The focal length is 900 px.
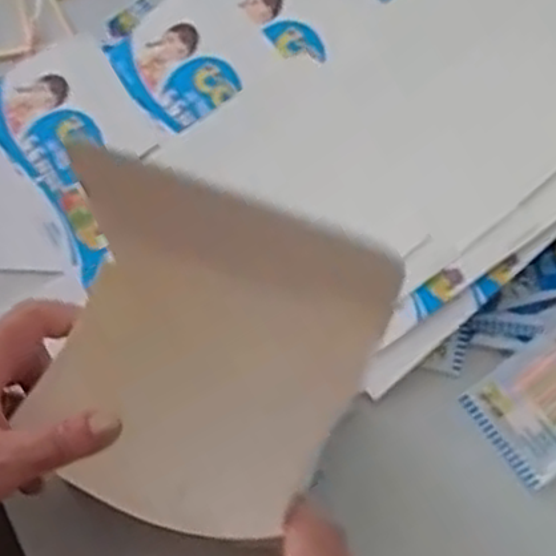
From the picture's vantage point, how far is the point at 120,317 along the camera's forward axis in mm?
417

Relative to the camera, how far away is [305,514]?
392mm

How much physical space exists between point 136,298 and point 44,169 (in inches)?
7.19

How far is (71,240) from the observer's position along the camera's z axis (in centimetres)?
53.9

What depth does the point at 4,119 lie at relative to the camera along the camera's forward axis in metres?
0.573

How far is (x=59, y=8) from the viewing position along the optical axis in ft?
2.135

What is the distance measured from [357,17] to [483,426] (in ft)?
0.815

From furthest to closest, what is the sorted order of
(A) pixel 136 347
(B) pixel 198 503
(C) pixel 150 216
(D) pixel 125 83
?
(D) pixel 125 83 → (B) pixel 198 503 → (A) pixel 136 347 → (C) pixel 150 216

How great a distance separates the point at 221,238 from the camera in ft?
1.302

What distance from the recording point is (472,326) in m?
0.516

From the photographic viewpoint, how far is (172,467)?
0.453 metres

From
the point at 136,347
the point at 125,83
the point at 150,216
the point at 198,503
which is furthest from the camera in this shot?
the point at 125,83

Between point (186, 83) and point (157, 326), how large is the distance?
0.658 feet

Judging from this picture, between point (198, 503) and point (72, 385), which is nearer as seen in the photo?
point (72, 385)

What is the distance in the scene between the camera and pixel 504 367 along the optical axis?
0.506 m

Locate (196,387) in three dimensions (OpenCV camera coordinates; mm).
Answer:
(-40, 54, 437)

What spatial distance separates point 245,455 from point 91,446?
94mm

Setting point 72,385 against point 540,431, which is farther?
point 540,431

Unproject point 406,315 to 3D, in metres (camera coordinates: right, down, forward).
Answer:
(0.071, 0.021, 0.500)

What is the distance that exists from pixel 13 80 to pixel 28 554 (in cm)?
30.4

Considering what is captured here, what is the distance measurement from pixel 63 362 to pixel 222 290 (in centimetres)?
8.2

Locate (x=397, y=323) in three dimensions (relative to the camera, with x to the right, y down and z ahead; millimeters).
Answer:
(66, 26, 500)
